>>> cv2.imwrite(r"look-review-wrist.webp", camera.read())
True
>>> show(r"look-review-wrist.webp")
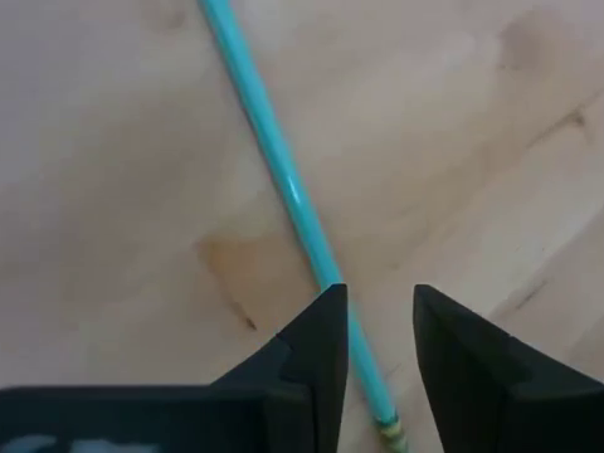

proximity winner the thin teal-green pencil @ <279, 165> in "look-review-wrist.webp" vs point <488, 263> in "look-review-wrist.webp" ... thin teal-green pencil @ <279, 165> in "look-review-wrist.webp"
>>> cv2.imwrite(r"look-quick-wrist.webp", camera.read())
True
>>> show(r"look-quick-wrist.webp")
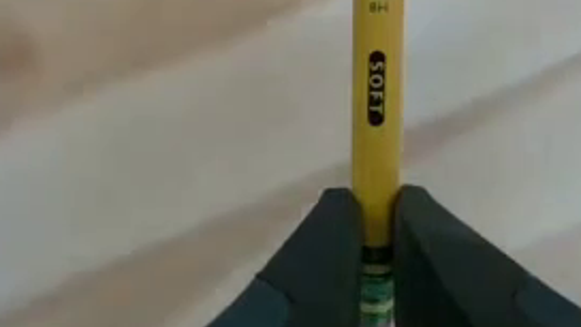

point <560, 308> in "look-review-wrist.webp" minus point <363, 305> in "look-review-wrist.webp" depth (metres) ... 0.028
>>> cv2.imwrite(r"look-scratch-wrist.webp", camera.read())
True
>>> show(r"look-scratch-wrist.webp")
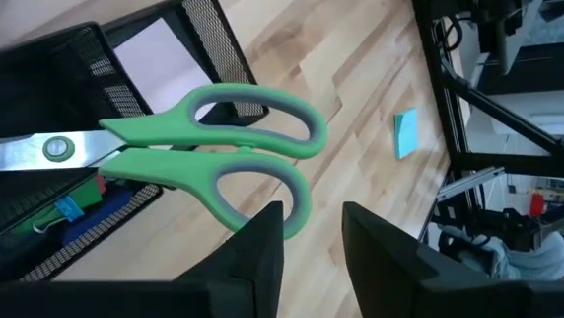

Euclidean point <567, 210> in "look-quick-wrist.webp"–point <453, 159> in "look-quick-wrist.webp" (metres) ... 0.039
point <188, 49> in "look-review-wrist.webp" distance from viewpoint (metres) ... 0.117
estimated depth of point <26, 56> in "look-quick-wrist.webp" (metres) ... 0.183
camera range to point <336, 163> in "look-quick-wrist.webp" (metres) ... 0.196
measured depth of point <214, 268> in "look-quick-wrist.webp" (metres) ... 0.202
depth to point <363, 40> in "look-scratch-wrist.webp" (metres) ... 0.444
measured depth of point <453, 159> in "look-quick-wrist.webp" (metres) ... 0.198
